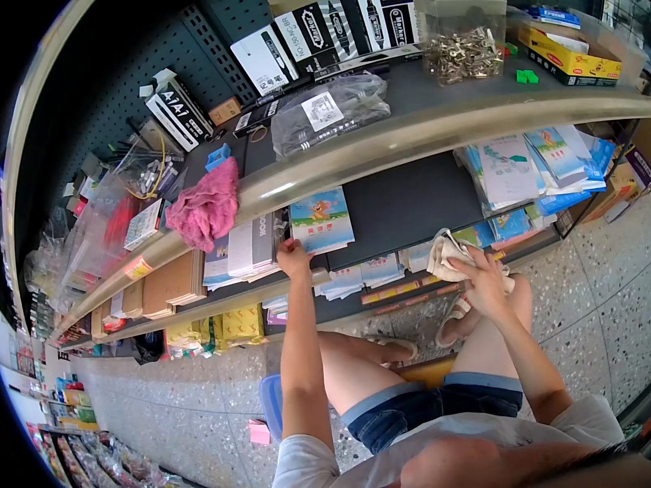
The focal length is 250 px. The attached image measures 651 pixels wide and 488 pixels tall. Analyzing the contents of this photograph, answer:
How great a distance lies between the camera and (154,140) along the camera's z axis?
1.287 feet

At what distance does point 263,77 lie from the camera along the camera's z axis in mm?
366

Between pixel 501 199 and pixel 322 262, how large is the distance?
44.9cm

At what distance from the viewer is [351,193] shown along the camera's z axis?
2.073 feet

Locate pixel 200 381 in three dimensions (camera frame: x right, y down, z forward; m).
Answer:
(-0.814, 0.836, 1.251)

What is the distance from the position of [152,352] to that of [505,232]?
1.949 m

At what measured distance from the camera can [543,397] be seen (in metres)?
0.231

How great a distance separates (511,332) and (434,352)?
703 mm

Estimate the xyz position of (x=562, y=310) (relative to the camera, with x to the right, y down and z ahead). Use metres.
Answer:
(1.093, 0.317, 0.739)

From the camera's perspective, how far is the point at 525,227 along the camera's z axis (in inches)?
30.27

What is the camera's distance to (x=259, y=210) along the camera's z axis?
1.016 feet

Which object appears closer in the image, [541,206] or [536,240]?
[541,206]

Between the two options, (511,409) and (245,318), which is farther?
(245,318)

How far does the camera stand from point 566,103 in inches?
7.15

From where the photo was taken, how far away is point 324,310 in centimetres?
96.6

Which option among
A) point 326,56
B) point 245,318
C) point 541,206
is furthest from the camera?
point 245,318

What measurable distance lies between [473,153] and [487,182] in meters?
0.088

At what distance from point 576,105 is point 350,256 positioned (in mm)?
555

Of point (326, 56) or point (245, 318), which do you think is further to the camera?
point (245, 318)

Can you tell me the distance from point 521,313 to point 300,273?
1.749ft

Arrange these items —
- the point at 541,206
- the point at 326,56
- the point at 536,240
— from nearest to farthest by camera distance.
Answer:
1. the point at 326,56
2. the point at 541,206
3. the point at 536,240

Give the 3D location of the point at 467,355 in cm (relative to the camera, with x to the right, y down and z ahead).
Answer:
(34.9, 28.5, 50.9)

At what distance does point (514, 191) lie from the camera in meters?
0.437
